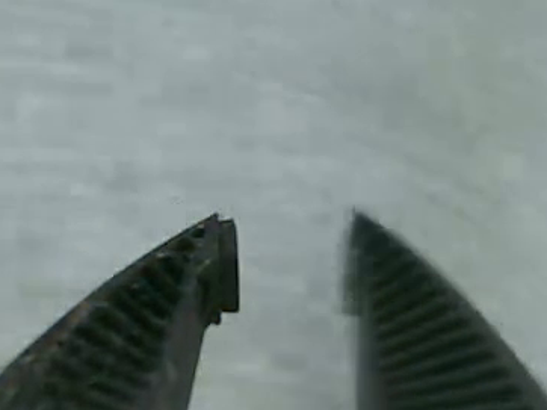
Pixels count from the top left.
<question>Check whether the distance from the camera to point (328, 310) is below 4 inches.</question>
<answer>No</answer>
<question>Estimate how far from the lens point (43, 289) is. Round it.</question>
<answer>22 centimetres or so.</answer>
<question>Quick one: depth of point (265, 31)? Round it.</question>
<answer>Roughly 24 centimetres from the viewpoint.</answer>
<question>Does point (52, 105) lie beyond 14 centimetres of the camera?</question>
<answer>Yes</answer>
